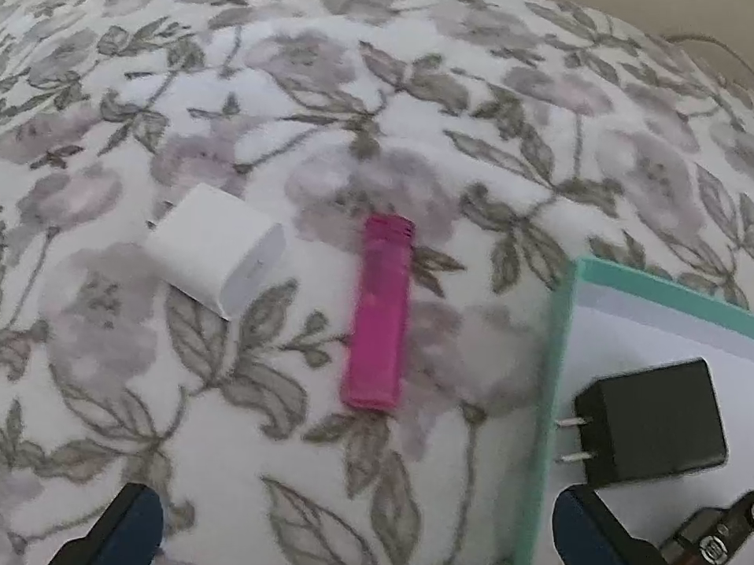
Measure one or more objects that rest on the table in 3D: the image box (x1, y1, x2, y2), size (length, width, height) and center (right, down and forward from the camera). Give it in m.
1. white power adapter: [144, 183, 286, 320], [0.044, 0.041, 0.026], [-0.064, -0.011, 0.185] m

